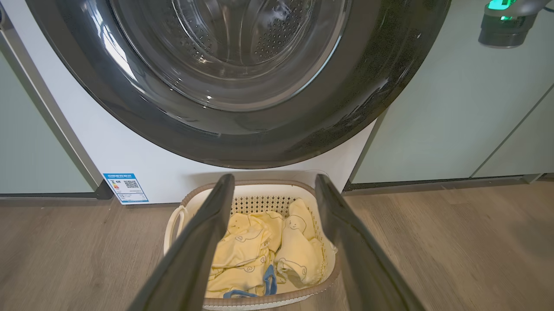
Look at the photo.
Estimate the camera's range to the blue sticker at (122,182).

19.0 inches or so.

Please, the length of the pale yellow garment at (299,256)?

I'd guess 6.6 inches.

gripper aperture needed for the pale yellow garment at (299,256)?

It's about 2.9 inches across.

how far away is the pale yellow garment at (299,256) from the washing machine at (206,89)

About 13.4 inches.

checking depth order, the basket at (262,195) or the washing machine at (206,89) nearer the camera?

The washing machine, I think.

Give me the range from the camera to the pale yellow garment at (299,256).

The pale yellow garment at (299,256) sits about 15.3 inches away.

